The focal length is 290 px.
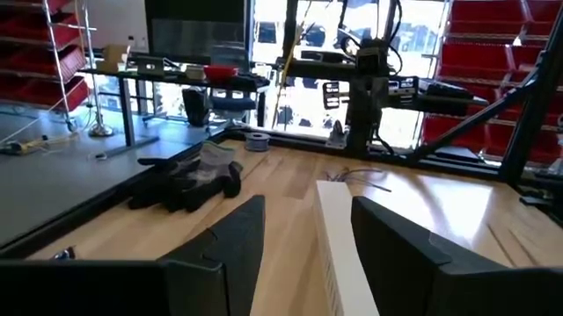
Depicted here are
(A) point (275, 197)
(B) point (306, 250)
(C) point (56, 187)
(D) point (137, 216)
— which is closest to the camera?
(B) point (306, 250)

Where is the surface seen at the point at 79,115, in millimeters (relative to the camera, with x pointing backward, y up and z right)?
(-3824, 620, -2772)

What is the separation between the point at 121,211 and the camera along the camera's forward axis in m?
0.442

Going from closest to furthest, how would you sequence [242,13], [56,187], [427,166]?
1. [427,166]
2. [56,187]
3. [242,13]

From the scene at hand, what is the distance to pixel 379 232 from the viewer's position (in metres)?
0.081

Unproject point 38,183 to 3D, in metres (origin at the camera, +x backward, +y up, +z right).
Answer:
(-2.489, -0.203, -2.172)

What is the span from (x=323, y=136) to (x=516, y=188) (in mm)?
479

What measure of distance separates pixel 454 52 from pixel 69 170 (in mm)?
3975

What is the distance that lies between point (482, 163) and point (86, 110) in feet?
14.809

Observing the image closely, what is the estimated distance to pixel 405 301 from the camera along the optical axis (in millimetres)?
67

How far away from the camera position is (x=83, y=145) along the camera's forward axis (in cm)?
348.3

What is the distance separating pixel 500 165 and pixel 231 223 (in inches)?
32.34

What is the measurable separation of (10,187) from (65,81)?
73.08 inches

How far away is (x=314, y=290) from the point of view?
1.026 ft

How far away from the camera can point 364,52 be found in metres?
0.566

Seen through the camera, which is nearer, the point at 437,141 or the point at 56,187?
the point at 437,141

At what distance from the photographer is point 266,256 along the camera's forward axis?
0.259ft

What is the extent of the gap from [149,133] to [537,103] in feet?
12.666

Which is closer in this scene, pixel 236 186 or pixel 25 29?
pixel 236 186

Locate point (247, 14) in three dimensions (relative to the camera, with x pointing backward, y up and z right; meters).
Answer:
(-3.332, 1.727, -0.427)

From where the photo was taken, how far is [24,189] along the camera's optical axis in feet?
7.807

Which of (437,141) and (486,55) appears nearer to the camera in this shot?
(437,141)

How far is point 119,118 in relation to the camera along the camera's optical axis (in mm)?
3772
